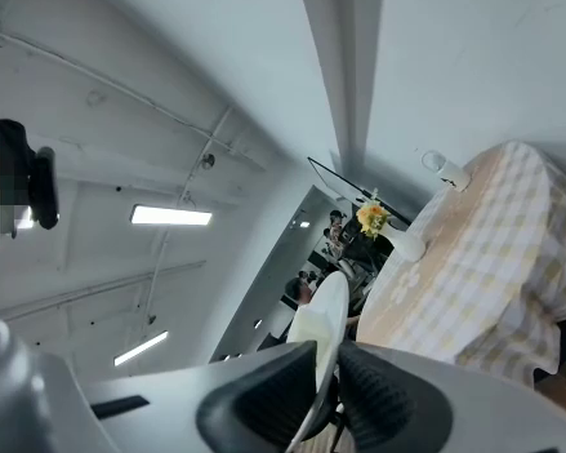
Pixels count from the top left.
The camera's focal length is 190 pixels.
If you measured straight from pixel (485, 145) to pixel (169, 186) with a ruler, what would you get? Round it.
3.0 meters

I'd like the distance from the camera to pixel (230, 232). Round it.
4.1 meters

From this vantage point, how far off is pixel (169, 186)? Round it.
2.5 meters

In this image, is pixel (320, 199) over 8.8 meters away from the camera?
No

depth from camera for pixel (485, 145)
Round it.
0.5 meters

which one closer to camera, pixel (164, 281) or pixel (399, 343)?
Pixel (399, 343)

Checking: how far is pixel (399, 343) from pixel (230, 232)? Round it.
3.9 meters

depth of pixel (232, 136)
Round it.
2.7 meters

